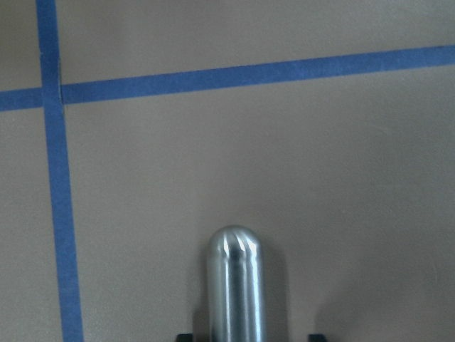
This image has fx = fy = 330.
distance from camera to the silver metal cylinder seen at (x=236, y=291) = 0.146 metres
